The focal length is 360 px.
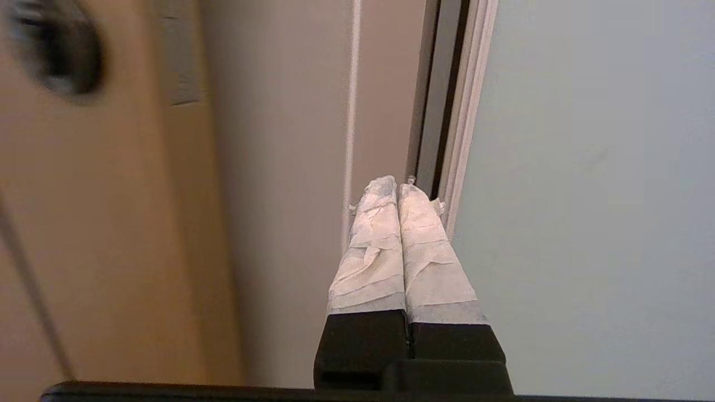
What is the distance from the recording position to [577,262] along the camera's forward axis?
339 mm

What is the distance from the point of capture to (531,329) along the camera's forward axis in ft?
1.250

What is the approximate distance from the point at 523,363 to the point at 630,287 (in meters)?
0.140

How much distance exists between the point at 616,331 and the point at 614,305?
31 mm

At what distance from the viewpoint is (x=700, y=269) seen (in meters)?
0.304

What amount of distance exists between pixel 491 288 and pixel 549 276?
0.058 m

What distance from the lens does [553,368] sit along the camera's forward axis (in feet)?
1.282

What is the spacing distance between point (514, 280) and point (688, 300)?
0.464 feet

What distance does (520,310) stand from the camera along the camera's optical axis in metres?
0.377

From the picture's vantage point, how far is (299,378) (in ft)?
1.603

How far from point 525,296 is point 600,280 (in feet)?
0.226

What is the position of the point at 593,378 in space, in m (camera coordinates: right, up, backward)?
(0.250, -0.182, -0.380)

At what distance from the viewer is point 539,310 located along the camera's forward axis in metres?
0.370

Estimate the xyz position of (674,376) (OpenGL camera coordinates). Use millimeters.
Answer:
(308, -165, -349)

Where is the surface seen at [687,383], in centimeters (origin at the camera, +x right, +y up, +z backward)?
(31.9, -17.1, -34.7)

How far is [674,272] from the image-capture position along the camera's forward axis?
312 mm

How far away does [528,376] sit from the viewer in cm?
40.6
